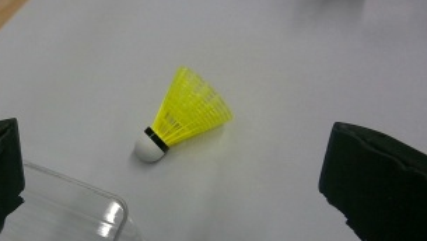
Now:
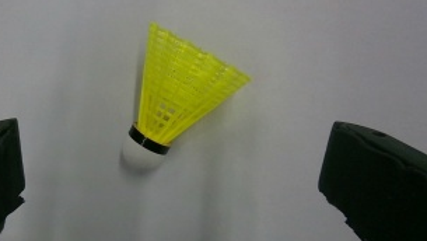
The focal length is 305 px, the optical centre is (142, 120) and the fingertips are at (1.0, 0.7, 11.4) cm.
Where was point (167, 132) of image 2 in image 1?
[172, 137]
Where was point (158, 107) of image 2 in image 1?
[171, 118]
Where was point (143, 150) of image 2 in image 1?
[152, 143]
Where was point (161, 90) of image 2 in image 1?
[176, 108]
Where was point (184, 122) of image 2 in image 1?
[185, 133]
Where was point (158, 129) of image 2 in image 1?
[167, 134]
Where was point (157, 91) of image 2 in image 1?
[173, 108]
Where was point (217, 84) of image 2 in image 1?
[213, 113]
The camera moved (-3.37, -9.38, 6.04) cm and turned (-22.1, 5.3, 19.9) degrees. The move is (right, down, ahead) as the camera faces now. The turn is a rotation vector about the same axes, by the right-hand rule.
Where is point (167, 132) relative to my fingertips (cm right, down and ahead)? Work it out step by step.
Match in image 1: (172, 137)
Lens distortion: small
Without the rotation = (172, 137) rotated by (22.1, -5.3, -19.9) degrees = (128, 11)
Disparity in y = 11 - 132 = -121 px
Pixels from centre = 11 - 120 = -109 px
Depth = (focal length * move down - pixels from centre * move ahead) / disparity = (305 * (-9.38) - (-109) * 6.04) / (-121) = (-2860.9 - (-658.36)) / (-121) = -2202.54 / (-121) = 18.2 cm
Right of the camera = (x - centre x) * depth / focal length = (167 - 142) * 18.2 / 305 = 1.5 cm
Down from the camera = (y - centre y) * depth / focal length = (132 - 120) * 18.2 / 305 = 0.7 cm
Offset = (right, down, depth) - fingertips = (1.5, 0.7, 18.2) - (1.0, 0.7, 11.4) = (0.5, 0.0, 6.8) cm
Between the fingers? no
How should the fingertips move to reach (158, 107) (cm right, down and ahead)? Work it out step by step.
Match in image 1: (171, 118)
Lens distortion: small
Without the rotation = (171, 118) rotated by (22.1, -5.3, -19.9) degrees = (120, -9)
Disparity in y = -9 - 107 = -116 px
Pixels from centre = -9 - 120 = -129 px
Depth = (focal length * move down - pixels from centre * move ahead) / disparity = (305 * (-9.38) - (-129) * 6.04) / (-116) = (-2860.9 - (-779.16)) / (-116) = -2081.74 / (-116) = 17.9 cm
Right of the camera = (x - centre x) * depth / focal length = (158 - 142) * 17.9 / 305 = 0.9 cm
Down from the camera = (y - centre y) * depth / focal length = (107 - 120) * 17.9 / 305 = -0.8 cm
Offset = (right, down, depth) - fingertips = (0.9, -0.8, 17.9) - (1.0, 0.7, 11.4) = (-0.1, -1.5, 6.5) cm
Between the fingers? no
